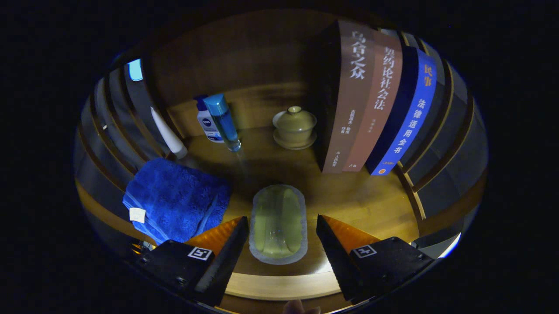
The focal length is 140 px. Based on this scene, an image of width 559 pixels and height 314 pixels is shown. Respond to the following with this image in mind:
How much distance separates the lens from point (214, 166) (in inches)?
10.42

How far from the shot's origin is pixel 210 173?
254mm

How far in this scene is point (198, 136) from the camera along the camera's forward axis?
339 mm

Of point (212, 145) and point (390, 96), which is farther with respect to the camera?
point (212, 145)

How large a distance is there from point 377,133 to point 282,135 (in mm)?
161

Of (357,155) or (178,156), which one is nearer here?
(357,155)

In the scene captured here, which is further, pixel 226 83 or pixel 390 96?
pixel 226 83

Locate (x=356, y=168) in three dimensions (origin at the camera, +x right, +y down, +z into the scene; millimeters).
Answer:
(126, 11, 223)

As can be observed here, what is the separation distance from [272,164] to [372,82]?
8.43 inches

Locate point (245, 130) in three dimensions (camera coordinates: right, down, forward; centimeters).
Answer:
(-9.2, -9.1, 33.2)

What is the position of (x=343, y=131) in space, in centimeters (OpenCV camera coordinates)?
(7.3, -4.3, 16.0)

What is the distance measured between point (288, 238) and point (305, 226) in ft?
0.100

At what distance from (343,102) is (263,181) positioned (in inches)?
7.12

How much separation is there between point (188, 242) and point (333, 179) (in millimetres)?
222

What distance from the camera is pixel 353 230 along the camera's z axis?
0.099 metres

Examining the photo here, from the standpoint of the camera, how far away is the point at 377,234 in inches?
5.99

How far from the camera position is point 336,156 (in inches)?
7.82

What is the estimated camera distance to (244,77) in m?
0.221

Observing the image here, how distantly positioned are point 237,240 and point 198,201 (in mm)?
90

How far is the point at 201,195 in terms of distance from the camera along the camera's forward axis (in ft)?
0.524

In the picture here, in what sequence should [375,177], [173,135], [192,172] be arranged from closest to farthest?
1. [192,172]
2. [375,177]
3. [173,135]

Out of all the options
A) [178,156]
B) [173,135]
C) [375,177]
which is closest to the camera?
[375,177]

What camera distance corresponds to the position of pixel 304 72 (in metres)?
0.216
